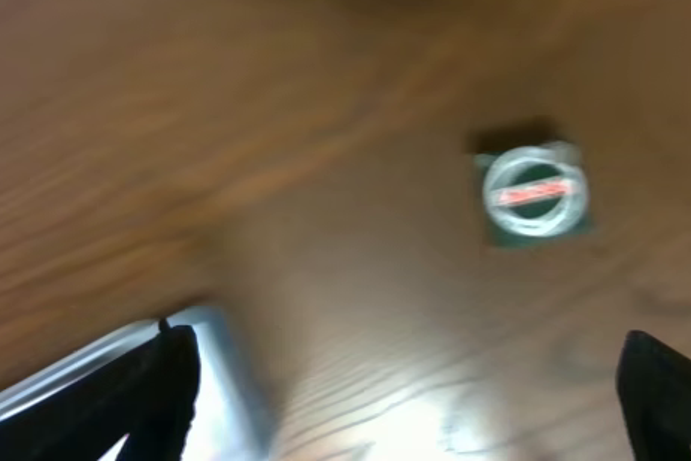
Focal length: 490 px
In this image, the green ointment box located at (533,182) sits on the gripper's right.
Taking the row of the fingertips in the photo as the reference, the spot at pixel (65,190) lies above it.
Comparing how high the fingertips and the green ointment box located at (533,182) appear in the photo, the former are lower.
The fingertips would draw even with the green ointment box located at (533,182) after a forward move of 0.206 m.
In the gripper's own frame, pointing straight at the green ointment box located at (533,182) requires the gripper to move down.
